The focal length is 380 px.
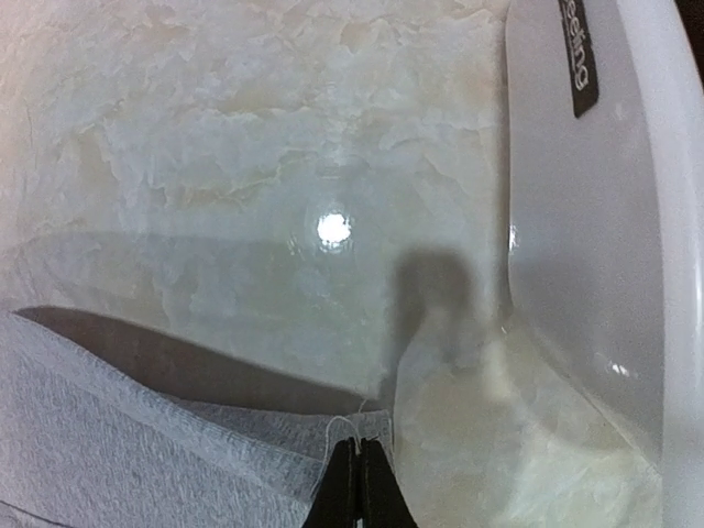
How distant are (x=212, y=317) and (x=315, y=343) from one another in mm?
55

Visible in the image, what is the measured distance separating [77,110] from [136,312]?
0.472 ft

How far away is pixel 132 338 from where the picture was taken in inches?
7.36

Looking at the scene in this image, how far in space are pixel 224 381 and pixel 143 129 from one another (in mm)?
150

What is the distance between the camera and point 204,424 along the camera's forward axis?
0.589 feet

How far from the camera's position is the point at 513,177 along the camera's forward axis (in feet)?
0.527

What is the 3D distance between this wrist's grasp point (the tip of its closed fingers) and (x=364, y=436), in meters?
0.093

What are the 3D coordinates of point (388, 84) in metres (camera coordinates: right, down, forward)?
(0.018, -0.092, 0.178)

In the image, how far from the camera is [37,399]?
0.629ft

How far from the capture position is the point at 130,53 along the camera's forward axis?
0.615 feet

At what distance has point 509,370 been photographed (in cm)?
17.5

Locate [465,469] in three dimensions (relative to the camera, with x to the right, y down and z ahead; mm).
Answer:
(61, 111, 176)

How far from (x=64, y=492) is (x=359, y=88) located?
0.349 metres

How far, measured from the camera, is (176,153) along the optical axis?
0.607 feet

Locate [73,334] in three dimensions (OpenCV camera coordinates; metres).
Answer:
(-0.177, 0.045, 0.189)

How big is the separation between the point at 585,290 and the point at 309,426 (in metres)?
0.146

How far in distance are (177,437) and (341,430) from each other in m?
0.095

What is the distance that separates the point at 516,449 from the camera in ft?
0.571

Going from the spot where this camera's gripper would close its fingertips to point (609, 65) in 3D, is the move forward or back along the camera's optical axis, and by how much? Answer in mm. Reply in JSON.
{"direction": "back", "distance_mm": 31}

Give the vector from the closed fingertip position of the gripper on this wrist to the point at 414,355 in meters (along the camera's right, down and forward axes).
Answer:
(0.029, -0.008, 0.085)

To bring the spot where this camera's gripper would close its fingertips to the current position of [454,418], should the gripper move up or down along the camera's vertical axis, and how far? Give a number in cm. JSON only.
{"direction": "down", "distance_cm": 2.7}

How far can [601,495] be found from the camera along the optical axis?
0.170 meters
